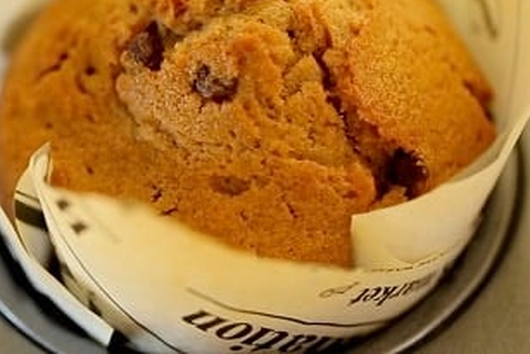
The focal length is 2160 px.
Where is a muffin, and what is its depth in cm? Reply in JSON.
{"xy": [247, 83], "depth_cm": 28.9}
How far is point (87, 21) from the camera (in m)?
0.312
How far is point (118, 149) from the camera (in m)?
0.297
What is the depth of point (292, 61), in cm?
29.2
